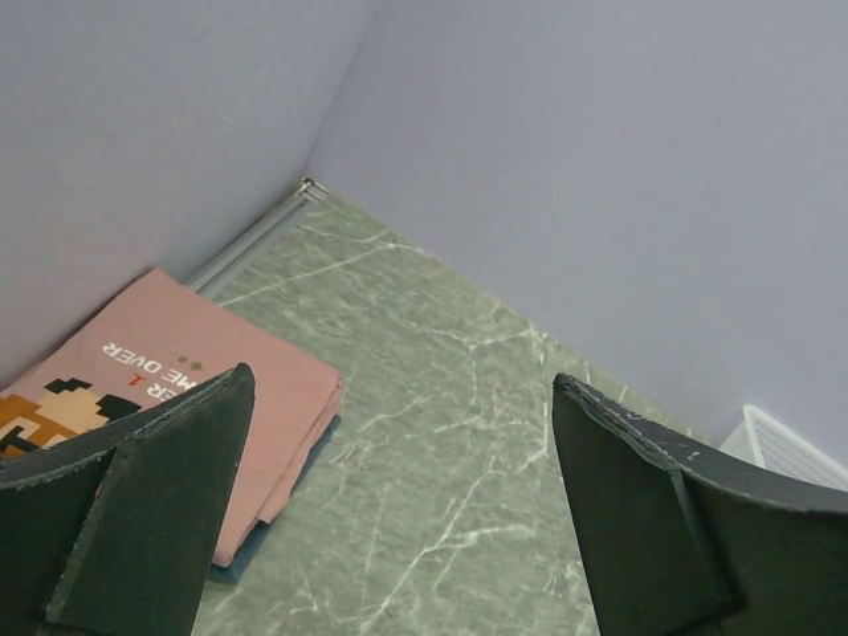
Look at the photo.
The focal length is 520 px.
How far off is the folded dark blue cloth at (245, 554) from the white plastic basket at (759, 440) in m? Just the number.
0.889
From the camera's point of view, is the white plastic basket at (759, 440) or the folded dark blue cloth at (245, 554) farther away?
white plastic basket
